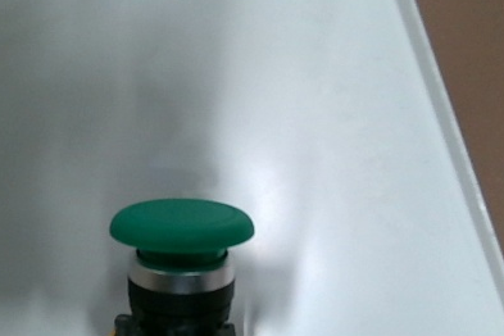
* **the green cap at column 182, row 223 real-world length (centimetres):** 4.0
